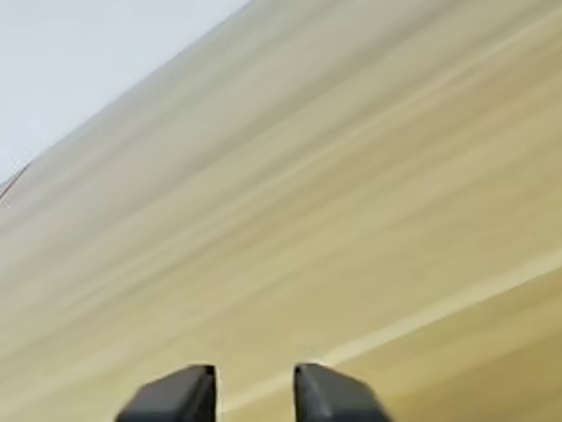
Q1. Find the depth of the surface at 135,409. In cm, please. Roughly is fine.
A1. 7 centimetres.

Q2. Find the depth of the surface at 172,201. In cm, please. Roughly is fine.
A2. 32 centimetres.

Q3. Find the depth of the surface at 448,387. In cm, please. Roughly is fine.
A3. 13 centimetres.

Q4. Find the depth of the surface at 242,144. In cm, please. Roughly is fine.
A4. 32 centimetres.

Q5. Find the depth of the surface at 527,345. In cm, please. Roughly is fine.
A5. 13 centimetres.

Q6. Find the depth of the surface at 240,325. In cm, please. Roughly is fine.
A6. 20 centimetres.

